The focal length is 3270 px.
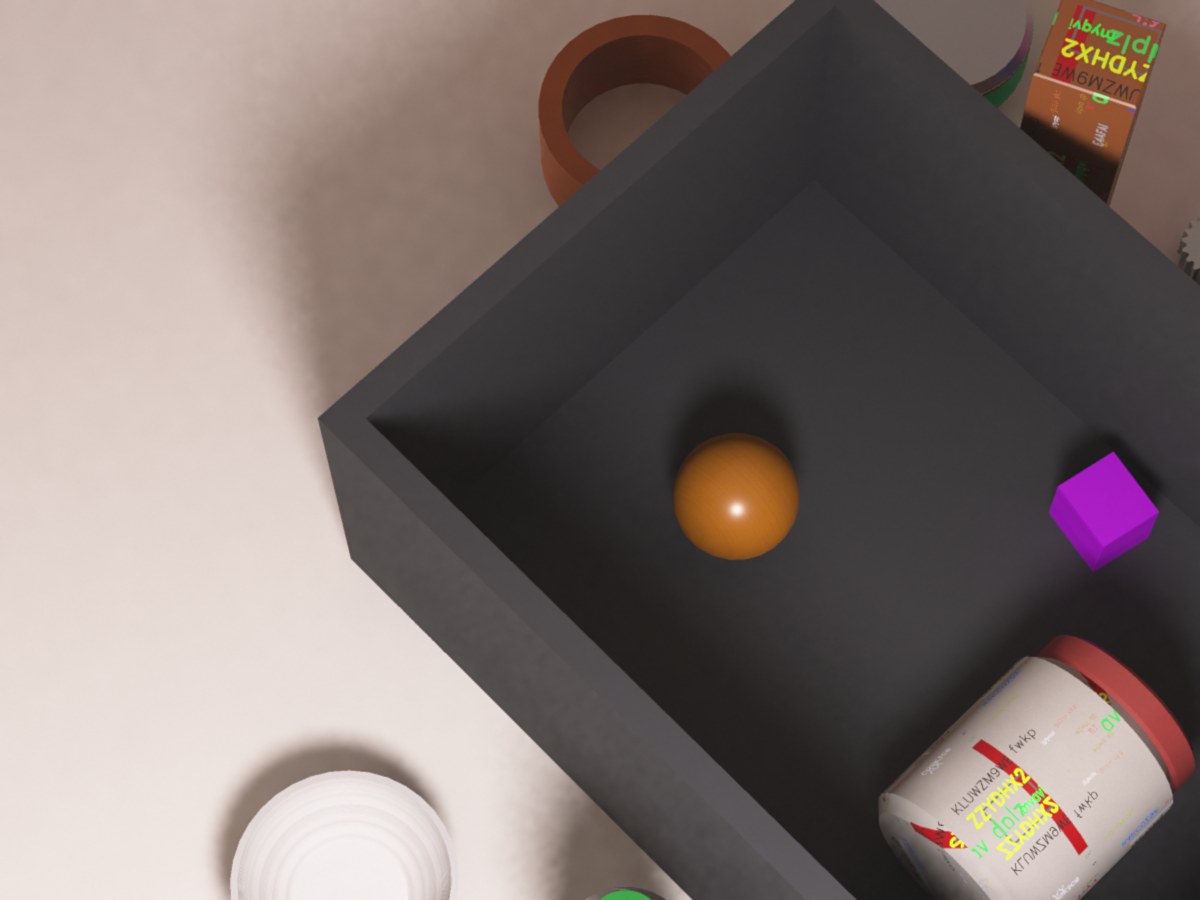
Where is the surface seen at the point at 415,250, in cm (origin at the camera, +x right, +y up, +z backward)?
(-8.7, 9.4, -154.2)

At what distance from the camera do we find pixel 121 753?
4.767 feet

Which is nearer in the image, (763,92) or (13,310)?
(763,92)

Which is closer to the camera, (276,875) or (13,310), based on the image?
(276,875)

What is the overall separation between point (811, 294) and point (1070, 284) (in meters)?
0.159

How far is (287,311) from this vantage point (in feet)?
5.024

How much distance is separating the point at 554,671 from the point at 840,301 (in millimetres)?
295

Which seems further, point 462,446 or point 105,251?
point 105,251

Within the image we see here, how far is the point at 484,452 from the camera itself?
4.834ft

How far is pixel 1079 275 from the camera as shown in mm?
1395

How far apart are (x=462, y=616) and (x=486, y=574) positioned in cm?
8.3

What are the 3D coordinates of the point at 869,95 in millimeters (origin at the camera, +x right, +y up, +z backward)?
(118, 155, -1433)

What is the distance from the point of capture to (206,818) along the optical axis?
144.2cm

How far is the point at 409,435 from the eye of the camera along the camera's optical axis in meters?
1.382

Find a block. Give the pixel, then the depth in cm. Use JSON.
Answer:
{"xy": [1103, 511], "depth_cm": 145.2}

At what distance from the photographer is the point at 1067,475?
4.904ft

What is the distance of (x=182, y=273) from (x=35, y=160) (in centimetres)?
9.4

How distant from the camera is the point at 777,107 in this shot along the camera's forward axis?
1.435 m
